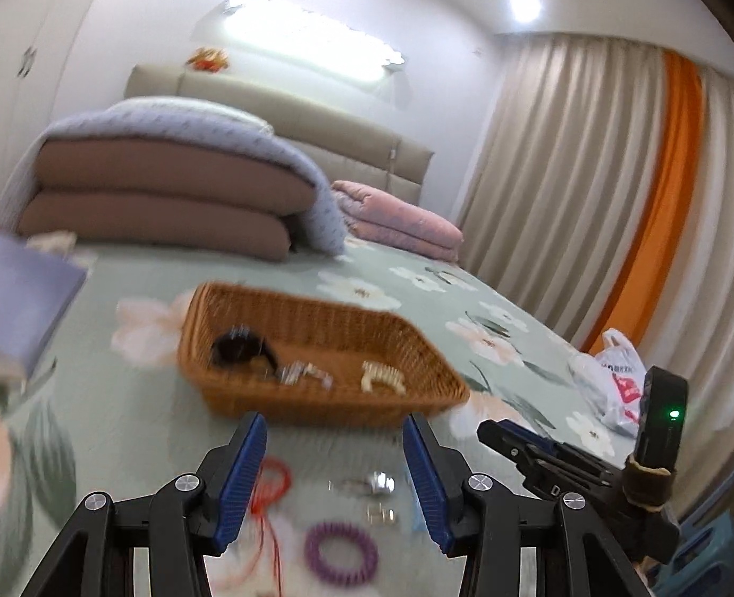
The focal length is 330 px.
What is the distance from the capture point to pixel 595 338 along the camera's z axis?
4.842ft

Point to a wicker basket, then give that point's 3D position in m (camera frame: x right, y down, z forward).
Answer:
[318, 400], at (-0.037, 0.079, 0.243)

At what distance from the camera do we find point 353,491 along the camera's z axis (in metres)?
0.238

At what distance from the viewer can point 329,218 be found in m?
0.807

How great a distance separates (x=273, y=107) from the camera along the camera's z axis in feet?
4.830

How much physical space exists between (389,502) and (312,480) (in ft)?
0.227

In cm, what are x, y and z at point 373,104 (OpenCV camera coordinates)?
(7.1, -127.5, 188.1)

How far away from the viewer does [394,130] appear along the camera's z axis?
201.6 centimetres

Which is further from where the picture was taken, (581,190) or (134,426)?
(581,190)

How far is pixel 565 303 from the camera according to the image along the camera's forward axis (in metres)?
1.657

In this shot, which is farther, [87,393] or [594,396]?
[594,396]

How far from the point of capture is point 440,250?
5.333ft

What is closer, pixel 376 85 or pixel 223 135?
pixel 223 135

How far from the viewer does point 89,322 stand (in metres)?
0.286

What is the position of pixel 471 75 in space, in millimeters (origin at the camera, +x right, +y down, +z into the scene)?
(844, -1748, 2032)

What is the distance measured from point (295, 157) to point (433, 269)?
2.671 ft

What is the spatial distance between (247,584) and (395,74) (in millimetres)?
2416

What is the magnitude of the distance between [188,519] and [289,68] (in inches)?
82.67
